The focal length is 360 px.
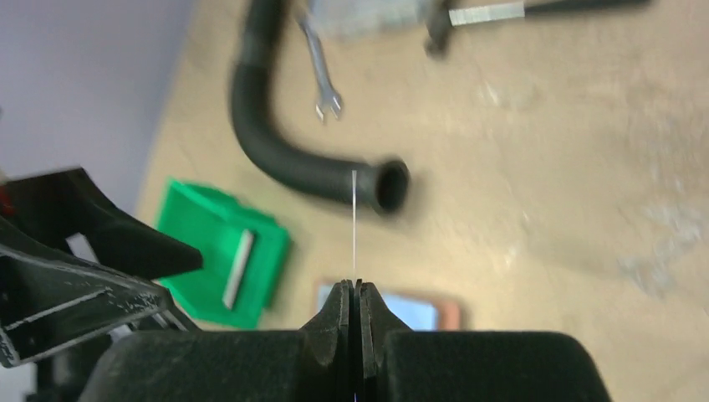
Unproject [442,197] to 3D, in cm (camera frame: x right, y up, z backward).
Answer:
(7.1, 0.8, -31.7)

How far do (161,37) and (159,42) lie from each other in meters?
0.01

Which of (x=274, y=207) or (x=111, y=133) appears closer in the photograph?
(x=274, y=207)

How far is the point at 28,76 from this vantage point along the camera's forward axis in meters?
0.55

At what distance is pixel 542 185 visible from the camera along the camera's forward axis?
0.27m

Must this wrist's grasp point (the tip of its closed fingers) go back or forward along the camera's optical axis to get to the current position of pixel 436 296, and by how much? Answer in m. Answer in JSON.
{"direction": "forward", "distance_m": 0.160}

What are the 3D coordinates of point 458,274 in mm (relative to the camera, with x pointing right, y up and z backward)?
(80, -56, -300)

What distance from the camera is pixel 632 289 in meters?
0.23

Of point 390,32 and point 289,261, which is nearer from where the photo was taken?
point 390,32

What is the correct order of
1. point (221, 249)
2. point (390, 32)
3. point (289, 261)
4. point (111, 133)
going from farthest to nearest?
point (111, 133) > point (221, 249) > point (289, 261) > point (390, 32)

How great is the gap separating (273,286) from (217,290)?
71 millimetres

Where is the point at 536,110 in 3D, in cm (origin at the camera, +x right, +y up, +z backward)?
(13.6, 7.4, -28.1)

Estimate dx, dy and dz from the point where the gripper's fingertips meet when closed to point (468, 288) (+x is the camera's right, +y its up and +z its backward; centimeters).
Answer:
(8.9, -4.0, -14.5)

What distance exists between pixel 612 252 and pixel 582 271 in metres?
0.02

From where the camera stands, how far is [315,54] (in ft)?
1.43

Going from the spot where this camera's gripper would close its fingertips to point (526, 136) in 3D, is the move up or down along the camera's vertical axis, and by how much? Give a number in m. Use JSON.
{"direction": "up", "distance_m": 0.080}

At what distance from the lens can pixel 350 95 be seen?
399 millimetres

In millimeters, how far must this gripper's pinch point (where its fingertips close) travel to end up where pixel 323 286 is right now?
242

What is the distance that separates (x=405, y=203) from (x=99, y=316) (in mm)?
244

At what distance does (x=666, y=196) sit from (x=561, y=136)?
0.250ft

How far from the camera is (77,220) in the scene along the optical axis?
10.38 inches

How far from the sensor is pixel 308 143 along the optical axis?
1.399 feet

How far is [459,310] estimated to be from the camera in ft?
0.97

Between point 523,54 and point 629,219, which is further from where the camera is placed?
point 523,54

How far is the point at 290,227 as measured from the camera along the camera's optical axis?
42.5 cm

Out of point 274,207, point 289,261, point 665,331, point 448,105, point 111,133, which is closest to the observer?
point 665,331

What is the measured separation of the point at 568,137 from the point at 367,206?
16.5cm
